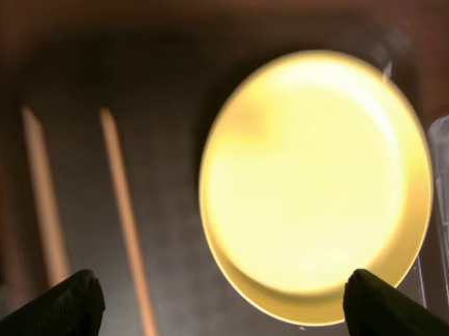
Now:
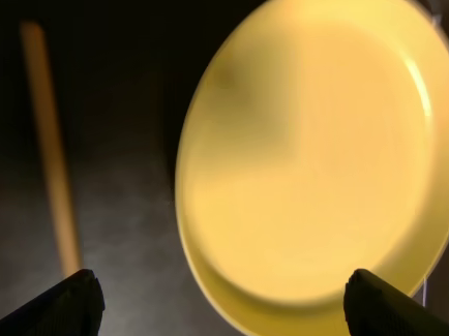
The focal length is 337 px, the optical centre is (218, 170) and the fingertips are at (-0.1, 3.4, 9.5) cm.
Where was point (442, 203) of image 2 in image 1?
[416, 211]
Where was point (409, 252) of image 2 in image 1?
[395, 251]
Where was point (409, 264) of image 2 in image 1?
[396, 260]
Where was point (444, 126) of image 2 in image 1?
[408, 152]
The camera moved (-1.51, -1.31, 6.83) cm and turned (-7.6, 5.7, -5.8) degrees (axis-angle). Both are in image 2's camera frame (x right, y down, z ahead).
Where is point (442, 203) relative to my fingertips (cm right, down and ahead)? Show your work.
In image 1: (416, 211)
Lens distortion: small
With the camera's turn undone = (416, 211) rotated by (7.6, -5.7, 5.8) degrees = (369, 182)
Disparity in x = 369 - 442 = -73 px
Pixels from centre = 369 - 218 = 151 px
Depth = (focal length · move right - pixels from centre · move ahead) / disparity = (337 · (-1.51) - 151 · 6.83) / (-73) = (-508.87 - 1031.33) / (-73) = -1540.2 / (-73) = 21.1 cm
Right of the camera = (x - centre x) · depth / focal length = (442 - 218) · 21.1 / 337 = 14.0 cm
Down from the camera = (y - centre y) · depth / focal length = (203 - 170) · 21.1 / 337 = 2.1 cm
From the fingertips = (right, down, depth) - fingertips = (14.0, 2.1, 21.1) - (-0.1, 3.4, 9.5) = (14.1, -1.3, 11.6) cm
Between the fingers? no
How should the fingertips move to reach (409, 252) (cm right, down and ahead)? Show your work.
In image 1: (395, 251)
Lens distortion: small
With the camera's turn undone = (395, 251) rotated by (7.6, -5.7, 5.8) degrees = (344, 217)
Disparity in x = 344 - 409 = -65 px
Pixels from centre = 344 - 218 = 126 px
Depth = (focal length · move right - pixels from centre · move ahead) / disparity = (337 · (-1.51) - 126 · 6.83) / (-65) = (-508.87 - 860.58) / (-65) = -1369.45 / (-65) = 21.1 cm
Right of the camera = (x - centre x) · depth / focal length = (409 - 218) · 21.1 / 337 = 12.0 cm
Down from the camera = (y - centre y) · depth / focal length = (252 - 170) · 21.1 / 337 = 5.1 cm
From the fingertips = (right, down, depth) - fingertips = (12.0, 5.1, 21.1) - (-0.1, 3.4, 9.5) = (12.1, 1.7, 11.6) cm
Between the fingers? no
